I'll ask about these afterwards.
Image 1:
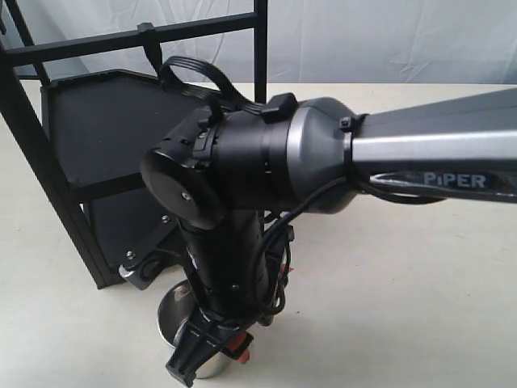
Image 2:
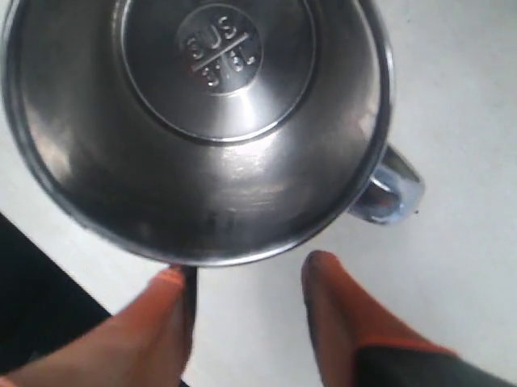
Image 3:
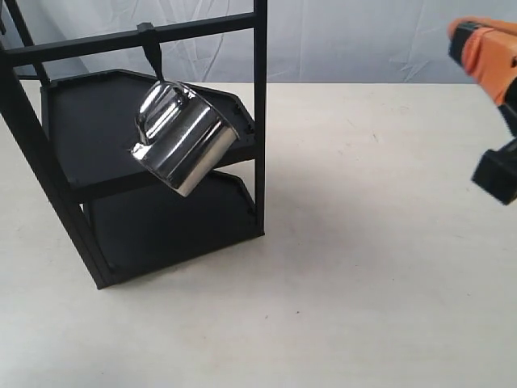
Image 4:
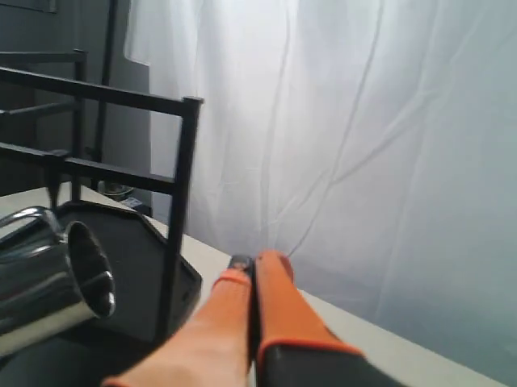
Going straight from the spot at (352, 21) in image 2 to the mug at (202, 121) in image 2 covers 8.8 centimetres.
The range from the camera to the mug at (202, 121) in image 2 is 16.4 centimetres.
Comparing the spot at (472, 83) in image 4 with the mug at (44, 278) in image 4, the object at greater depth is the spot at (472, 83) in image 4.
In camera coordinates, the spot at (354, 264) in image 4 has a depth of 79.7 centimetres.
